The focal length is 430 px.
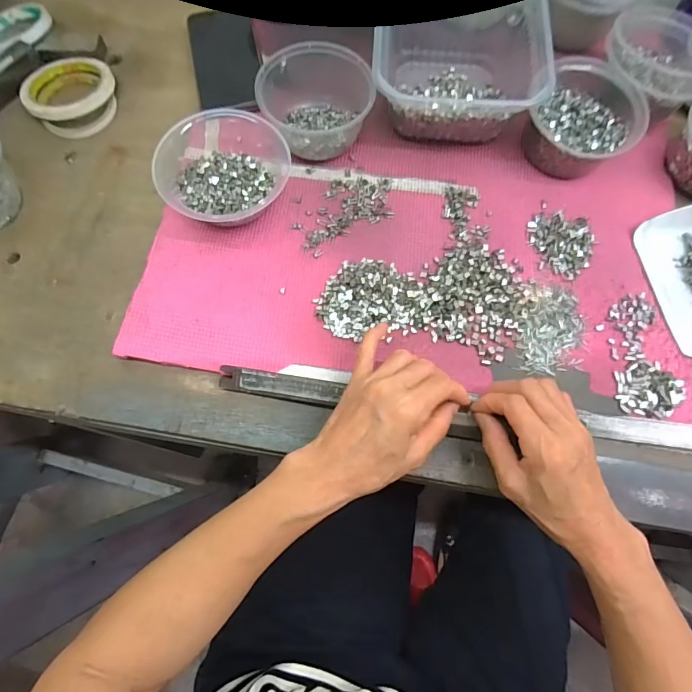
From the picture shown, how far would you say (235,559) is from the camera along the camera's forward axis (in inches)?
11.44

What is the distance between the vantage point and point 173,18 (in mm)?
537

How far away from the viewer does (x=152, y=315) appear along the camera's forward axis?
39.4 centimetres

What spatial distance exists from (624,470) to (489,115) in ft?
1.16

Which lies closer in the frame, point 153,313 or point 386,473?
point 386,473

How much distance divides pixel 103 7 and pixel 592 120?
599mm

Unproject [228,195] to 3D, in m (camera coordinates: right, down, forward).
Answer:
(-0.114, -0.146, 0.415)

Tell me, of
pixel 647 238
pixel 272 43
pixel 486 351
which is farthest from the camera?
pixel 272 43

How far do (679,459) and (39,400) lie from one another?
1.867 ft

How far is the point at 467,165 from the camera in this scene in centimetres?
46.2

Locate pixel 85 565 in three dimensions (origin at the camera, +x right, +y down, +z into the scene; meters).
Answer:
(-0.335, 0.283, 0.552)

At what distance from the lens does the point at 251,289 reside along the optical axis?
409 mm

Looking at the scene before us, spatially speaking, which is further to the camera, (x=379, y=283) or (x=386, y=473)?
(x=379, y=283)

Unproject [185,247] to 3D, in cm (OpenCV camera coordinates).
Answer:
(-15.7, -9.6, 41.8)

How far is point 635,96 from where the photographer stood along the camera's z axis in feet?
1.38

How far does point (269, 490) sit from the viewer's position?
305mm

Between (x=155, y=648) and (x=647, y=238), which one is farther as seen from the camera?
(x=647, y=238)

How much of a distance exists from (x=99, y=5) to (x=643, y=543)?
0.81 m

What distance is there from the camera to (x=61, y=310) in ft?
1.33

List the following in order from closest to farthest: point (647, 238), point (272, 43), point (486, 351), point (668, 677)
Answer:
point (668, 677) < point (486, 351) < point (647, 238) < point (272, 43)

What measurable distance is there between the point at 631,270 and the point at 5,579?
2.310ft

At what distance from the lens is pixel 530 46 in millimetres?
434

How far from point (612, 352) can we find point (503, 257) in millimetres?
133
